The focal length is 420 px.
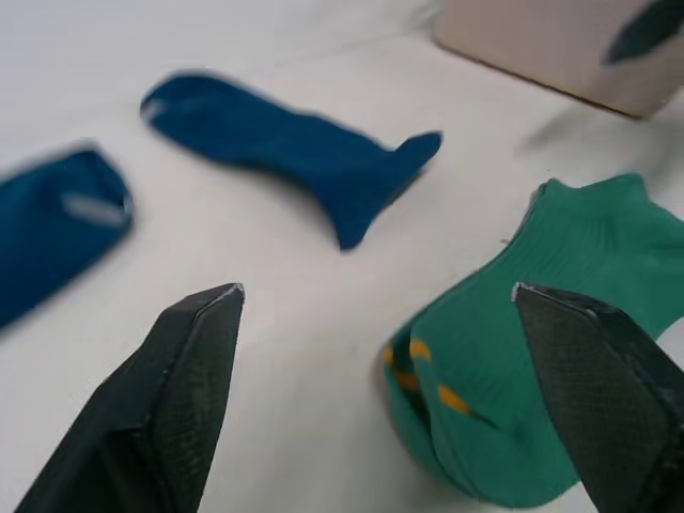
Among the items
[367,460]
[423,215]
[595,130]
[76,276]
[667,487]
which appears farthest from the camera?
[595,130]

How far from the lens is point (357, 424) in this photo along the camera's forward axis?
15.9cm

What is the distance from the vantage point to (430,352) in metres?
0.17

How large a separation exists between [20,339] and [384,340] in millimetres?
147

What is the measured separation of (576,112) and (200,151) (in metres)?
0.32

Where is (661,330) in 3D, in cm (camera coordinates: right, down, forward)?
(15.5, 3.9, 20.2)

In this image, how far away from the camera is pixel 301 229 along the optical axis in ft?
0.74

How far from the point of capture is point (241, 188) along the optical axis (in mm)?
239

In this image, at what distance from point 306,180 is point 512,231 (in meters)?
0.13

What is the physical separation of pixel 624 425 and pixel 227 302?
7.3 cm

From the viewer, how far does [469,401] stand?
0.16 metres

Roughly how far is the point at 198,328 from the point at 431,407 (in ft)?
0.37

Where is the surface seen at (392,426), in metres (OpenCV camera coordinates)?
(0.020, 0.067, 0.160)

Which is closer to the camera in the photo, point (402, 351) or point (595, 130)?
point (402, 351)

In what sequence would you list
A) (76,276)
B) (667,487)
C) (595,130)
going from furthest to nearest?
1. (595,130)
2. (76,276)
3. (667,487)

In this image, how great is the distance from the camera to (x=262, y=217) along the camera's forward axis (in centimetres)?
22.6

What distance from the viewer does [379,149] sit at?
0.27m

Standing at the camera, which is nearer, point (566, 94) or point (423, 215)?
point (423, 215)

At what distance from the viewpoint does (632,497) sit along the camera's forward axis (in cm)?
6.3

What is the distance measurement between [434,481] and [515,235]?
0.14 metres

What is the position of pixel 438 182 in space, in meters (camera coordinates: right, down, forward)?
(0.063, -0.044, 0.271)

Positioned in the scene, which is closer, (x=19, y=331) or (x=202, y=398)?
(x=202, y=398)

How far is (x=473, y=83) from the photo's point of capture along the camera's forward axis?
382 millimetres
